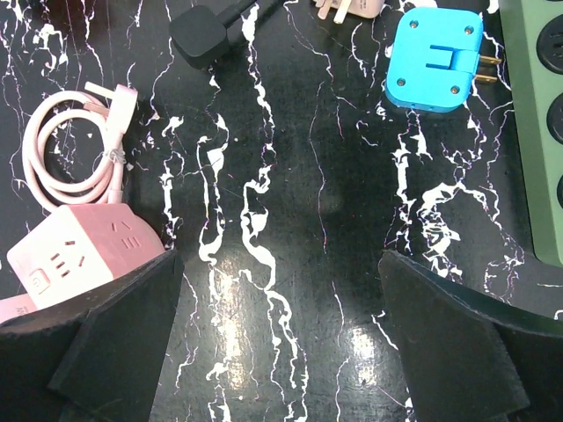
Seen in the photo, is the green power strip located at (537, 85) positioned left or right of the black plug located at (198, 31)? -> Right
For avoiding the blue adapter located at (435, 56), which lateral direction is correct for the gripper? -> Left
